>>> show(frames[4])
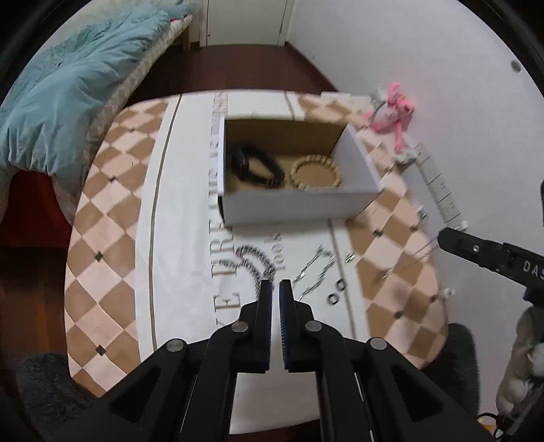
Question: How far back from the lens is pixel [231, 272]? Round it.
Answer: 0.22 m

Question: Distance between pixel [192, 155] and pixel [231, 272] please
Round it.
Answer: 0.19 m

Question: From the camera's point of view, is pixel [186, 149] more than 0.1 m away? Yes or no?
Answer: Yes

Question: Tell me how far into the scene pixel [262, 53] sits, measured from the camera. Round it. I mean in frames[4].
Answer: 1.50 m

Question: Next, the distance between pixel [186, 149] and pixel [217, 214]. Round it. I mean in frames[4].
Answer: 0.13 m

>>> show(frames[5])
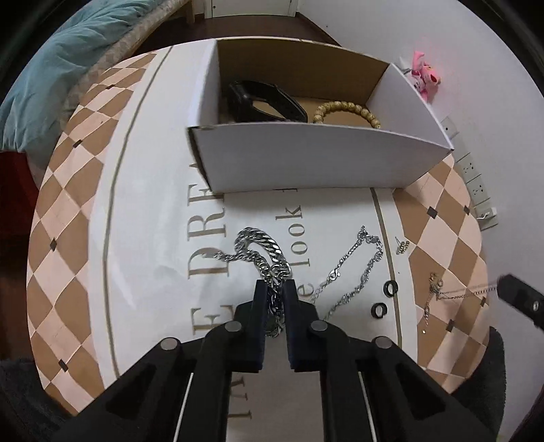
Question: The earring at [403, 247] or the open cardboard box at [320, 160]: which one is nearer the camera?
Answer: The open cardboard box

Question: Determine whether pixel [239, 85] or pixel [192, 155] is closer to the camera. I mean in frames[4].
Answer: Pixel [192, 155]

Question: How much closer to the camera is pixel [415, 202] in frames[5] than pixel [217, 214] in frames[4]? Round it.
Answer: 0.08 m

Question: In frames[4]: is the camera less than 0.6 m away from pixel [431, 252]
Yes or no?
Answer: Yes

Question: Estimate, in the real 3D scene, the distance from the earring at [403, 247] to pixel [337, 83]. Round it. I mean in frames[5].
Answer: 0.18 m

